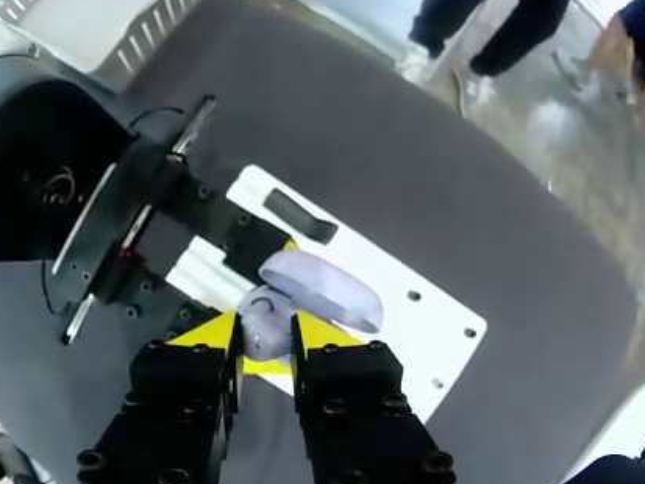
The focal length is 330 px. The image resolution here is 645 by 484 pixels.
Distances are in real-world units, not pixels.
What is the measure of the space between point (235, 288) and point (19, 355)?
0.947 ft

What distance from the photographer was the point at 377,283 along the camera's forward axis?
0.977ft

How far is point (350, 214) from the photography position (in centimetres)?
30.3

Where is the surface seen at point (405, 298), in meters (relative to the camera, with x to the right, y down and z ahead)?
(0.077, 0.054, 0.300)

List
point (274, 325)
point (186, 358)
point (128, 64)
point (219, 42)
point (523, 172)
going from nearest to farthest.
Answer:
1. point (186, 358)
2. point (274, 325)
3. point (128, 64)
4. point (219, 42)
5. point (523, 172)

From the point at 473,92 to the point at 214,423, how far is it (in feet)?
4.365

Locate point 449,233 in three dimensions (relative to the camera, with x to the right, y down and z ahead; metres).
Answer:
(0.127, -0.006, 0.315)

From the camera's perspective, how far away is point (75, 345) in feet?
0.857

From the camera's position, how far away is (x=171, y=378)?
7.3 cm

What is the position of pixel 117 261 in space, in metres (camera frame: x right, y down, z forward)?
(-0.081, 0.010, 0.115)

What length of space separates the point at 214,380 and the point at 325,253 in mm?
223

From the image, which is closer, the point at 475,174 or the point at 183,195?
the point at 183,195

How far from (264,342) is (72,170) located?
0.296 ft

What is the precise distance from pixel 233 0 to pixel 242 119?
0.548 ft

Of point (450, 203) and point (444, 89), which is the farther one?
point (444, 89)

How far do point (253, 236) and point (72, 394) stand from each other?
0.322 metres

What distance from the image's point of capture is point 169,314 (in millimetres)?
123

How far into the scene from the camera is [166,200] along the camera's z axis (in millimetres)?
121

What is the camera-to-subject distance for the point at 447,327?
302 mm

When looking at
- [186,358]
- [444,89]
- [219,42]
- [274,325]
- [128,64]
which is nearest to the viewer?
[186,358]

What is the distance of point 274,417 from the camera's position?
0.284 meters

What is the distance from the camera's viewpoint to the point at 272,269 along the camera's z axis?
4.21 inches

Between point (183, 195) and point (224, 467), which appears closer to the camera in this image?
point (183, 195)
